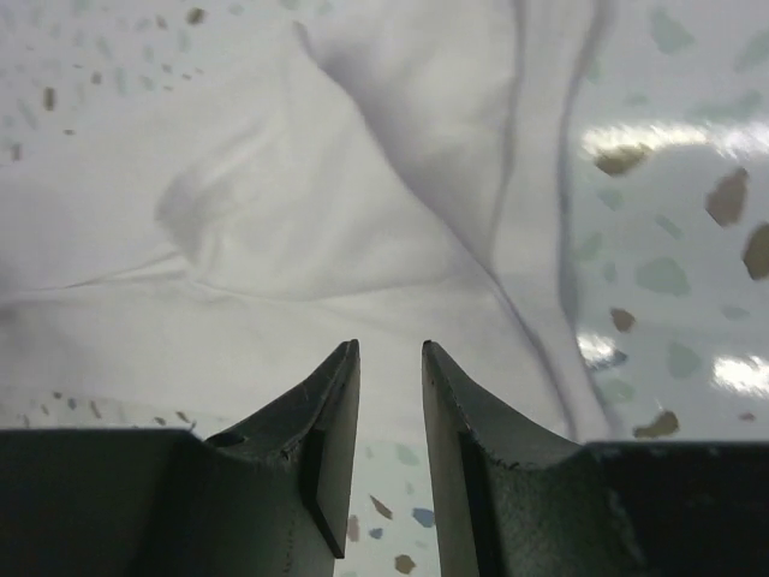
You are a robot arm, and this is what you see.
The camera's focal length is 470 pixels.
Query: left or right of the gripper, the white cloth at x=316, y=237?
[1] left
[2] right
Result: 1
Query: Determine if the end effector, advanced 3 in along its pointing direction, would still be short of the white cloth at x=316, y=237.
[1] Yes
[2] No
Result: 1
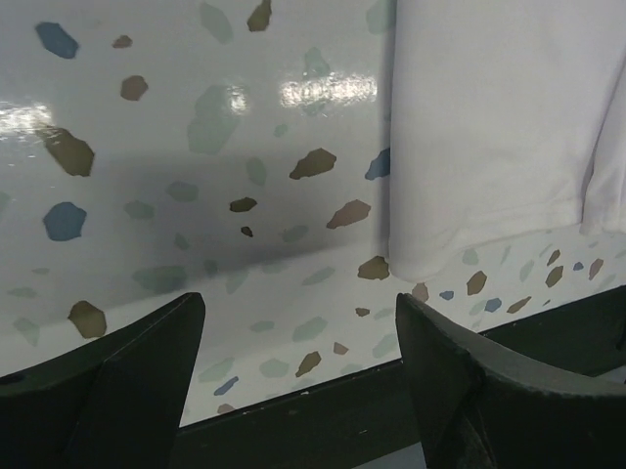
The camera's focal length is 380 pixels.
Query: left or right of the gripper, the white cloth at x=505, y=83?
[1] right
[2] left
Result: 1
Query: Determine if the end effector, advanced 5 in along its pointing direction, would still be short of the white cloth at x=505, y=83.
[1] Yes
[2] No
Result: 2
